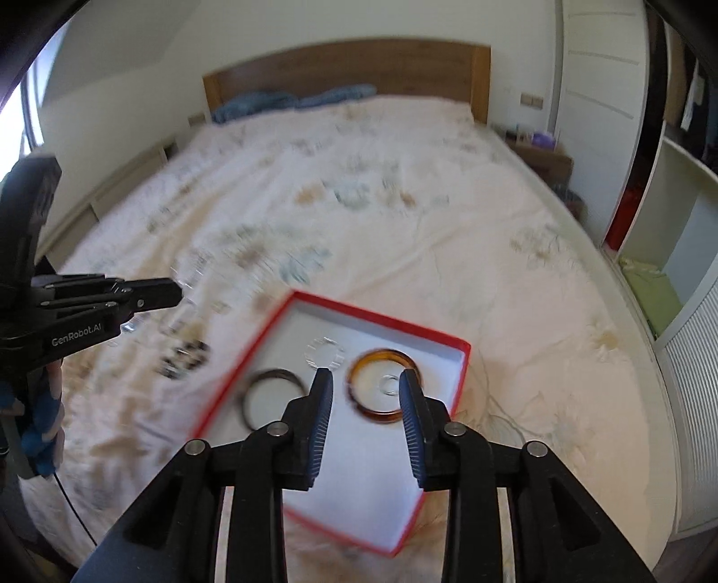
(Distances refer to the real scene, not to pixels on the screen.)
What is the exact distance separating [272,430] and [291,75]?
6.230 feet

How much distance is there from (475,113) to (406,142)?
97.9 cm

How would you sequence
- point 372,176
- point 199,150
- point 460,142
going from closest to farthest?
point 372,176 → point 460,142 → point 199,150

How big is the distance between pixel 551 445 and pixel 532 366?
3.47 inches

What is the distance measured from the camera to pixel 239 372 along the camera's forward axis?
255 mm

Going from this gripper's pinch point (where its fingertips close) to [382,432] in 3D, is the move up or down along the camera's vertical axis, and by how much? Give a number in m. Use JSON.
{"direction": "down", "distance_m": 0.081}

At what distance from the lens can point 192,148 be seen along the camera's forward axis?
44.09 inches

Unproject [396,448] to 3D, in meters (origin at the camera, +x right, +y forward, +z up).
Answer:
(0.028, 0.227, -0.130)

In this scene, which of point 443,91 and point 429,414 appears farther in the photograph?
point 443,91

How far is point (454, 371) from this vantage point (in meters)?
0.270

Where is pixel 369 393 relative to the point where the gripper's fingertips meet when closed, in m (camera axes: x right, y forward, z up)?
(0.003, 0.136, -0.050)

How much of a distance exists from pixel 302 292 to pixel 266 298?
0.076m

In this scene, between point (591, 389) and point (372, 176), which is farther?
point (372, 176)

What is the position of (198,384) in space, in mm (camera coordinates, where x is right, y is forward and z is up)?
(-199, 277, -94)

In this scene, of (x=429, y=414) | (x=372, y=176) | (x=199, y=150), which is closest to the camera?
(x=429, y=414)

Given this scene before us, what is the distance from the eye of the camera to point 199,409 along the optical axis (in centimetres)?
25.6

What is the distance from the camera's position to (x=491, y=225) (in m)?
0.415

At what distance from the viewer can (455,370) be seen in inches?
10.65

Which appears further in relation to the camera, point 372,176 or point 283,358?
point 372,176

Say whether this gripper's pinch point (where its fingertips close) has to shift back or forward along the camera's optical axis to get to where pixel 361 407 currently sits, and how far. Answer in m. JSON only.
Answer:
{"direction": "forward", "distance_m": 0.118}

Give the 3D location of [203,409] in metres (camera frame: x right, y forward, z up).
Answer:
(-0.182, 0.257, -0.116)

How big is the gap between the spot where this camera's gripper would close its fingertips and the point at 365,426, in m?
0.137

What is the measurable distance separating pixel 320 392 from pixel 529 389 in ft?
0.762

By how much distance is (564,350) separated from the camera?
25.2 cm

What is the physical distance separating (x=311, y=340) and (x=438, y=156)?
0.656 m

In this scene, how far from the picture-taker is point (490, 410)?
0.233m

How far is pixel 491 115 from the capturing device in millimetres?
1340
